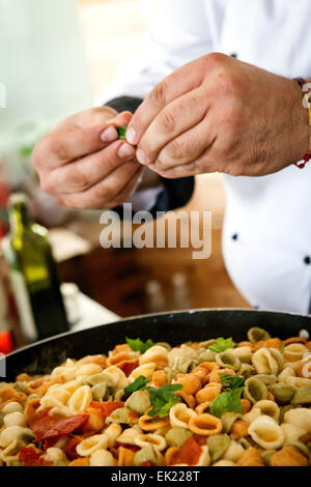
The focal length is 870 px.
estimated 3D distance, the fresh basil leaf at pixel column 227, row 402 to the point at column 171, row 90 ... 9.9 inches
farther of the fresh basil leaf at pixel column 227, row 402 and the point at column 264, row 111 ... the point at column 264, row 111
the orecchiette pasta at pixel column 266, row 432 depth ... 21.5 inches
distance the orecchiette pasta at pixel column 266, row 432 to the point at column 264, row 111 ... 10.0 inches
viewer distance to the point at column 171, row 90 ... 26.7 inches
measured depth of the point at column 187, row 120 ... 26.4 inches
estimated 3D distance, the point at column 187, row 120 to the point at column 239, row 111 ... 1.6 inches
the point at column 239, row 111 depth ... 26.1 inches
